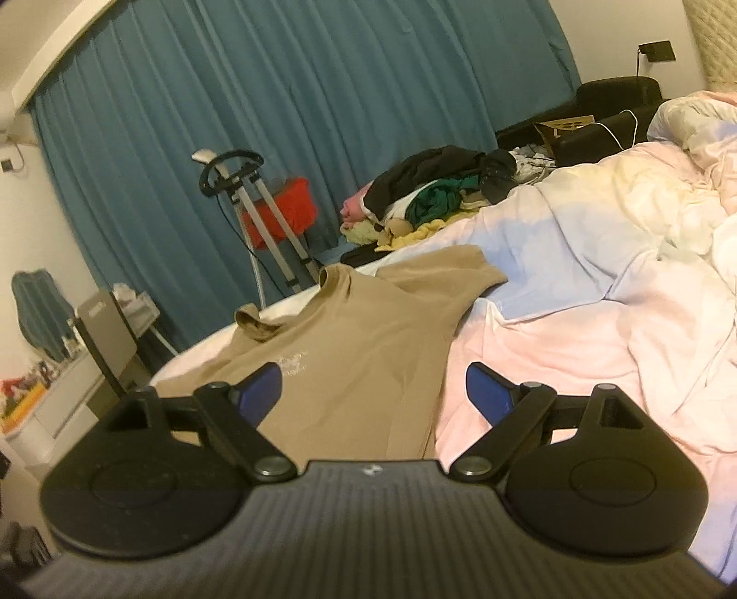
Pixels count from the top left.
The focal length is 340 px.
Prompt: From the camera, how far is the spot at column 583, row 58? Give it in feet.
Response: Roughly 4.2 ft

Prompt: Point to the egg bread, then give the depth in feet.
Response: This photo doesn't show any egg bread.

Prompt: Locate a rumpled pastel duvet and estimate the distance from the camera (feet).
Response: column 599, row 322, 1.0 ft

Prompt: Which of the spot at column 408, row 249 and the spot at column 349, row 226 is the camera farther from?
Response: The spot at column 349, row 226

